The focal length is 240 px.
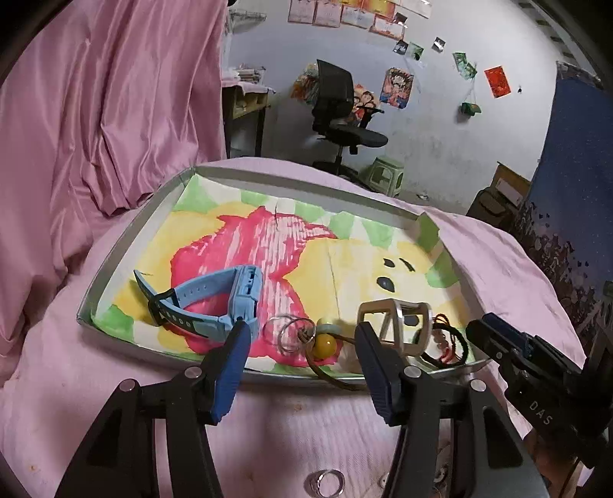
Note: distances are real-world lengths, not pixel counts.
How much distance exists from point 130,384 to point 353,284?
0.20 m

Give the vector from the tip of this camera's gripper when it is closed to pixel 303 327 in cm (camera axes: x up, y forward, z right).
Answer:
(-1.1, 4.3, 0.1)

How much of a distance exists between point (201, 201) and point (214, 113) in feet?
2.09

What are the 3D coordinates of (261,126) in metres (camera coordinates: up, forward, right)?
(1.143, 1.660, -0.337)

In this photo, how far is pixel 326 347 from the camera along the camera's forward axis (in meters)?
0.15

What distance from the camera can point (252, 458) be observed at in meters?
0.10

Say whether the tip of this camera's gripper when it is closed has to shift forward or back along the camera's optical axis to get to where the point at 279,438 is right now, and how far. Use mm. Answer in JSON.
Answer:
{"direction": "back", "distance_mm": 20}

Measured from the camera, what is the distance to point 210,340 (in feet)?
0.46

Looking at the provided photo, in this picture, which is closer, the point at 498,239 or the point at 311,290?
the point at 311,290

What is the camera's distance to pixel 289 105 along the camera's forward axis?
5.262 feet

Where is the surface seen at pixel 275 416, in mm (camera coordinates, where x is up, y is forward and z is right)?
(-91, 121, -16)

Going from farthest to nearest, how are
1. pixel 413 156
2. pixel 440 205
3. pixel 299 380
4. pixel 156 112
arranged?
pixel 440 205 > pixel 413 156 > pixel 156 112 > pixel 299 380

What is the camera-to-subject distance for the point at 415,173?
6.422 feet

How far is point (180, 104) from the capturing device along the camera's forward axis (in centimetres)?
59.0

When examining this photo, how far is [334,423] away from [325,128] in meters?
1.62

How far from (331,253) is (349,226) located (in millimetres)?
68

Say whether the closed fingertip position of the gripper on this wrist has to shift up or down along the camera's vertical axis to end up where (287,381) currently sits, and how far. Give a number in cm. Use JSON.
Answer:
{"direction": "down", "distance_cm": 2.9}

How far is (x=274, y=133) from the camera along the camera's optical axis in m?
1.76

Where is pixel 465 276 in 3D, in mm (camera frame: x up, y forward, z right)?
(-12, 237, 197)

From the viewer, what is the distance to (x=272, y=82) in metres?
1.46

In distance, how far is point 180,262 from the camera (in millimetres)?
191

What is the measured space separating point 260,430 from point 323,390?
0.05 meters

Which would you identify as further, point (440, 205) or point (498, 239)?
point (440, 205)

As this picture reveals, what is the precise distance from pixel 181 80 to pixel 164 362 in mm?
893

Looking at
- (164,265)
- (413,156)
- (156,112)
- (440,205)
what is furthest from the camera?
(440,205)

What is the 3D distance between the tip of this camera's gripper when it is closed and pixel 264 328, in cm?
4.8

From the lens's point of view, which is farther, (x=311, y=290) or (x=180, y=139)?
(x=180, y=139)
